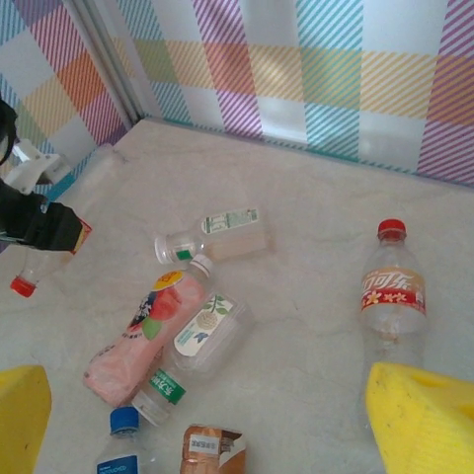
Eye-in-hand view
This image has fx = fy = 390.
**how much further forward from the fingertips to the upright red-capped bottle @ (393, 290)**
About 10.2 inches.

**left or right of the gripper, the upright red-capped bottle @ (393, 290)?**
Right.

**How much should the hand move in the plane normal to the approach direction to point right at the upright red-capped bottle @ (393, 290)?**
Right by 7.5 inches; down by 5.8 inches.

